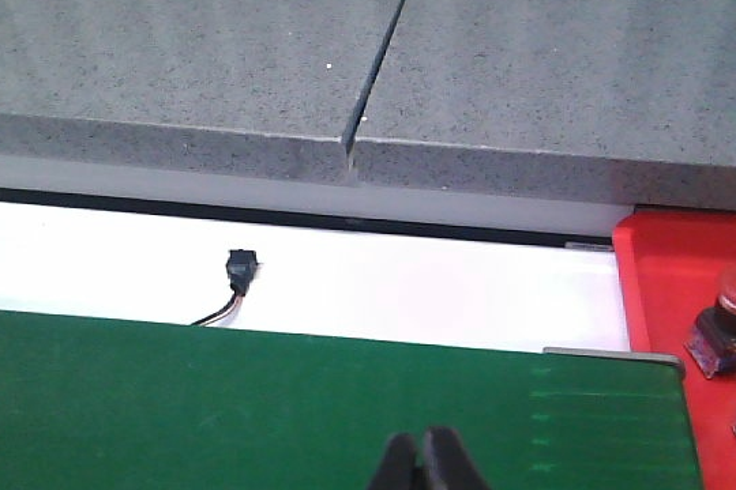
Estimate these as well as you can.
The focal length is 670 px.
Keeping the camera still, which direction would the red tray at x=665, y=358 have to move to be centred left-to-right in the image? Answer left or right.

Left

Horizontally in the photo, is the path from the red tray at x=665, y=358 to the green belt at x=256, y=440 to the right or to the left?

Left

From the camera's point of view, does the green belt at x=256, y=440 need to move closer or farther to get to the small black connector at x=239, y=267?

Farther

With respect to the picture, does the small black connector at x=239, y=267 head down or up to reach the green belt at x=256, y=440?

Down

